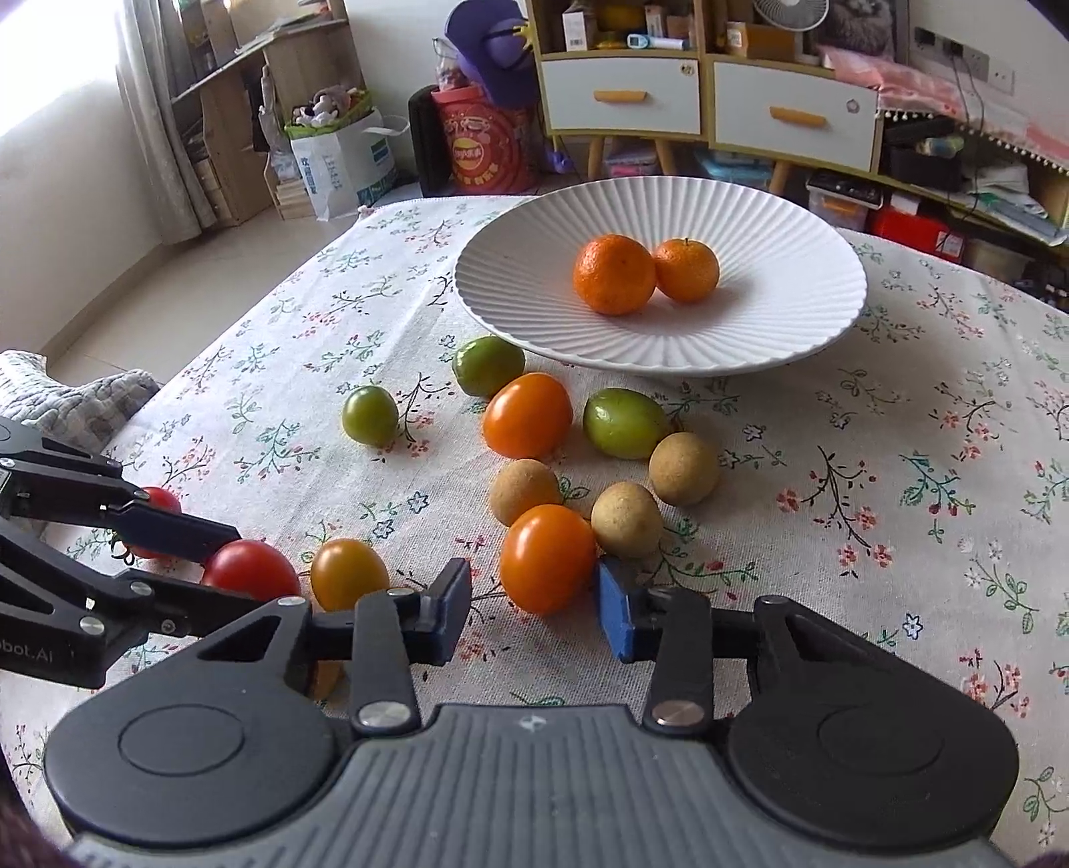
(1) I need to know which is nearer the camera, the white plate or the amber tomato at (547, 553).
Options: the amber tomato | the white plate
Solution: the amber tomato
(2) Tell me how far into the scene the small orange at (614, 276) sits, measured from the camera.
Options: 48 centimetres | 105 centimetres | 228 centimetres | 22 centimetres
Solution: 22 centimetres
(3) Tell me if the amber tomato at (547, 553) is wider than 1 centimetre.
Options: No | Yes
Solution: Yes
(4) What depth does the camera see the floral cloth at (892, 489) at?
Options: 16 centimetres | 4 centimetres | 8 centimetres
Solution: 16 centimetres
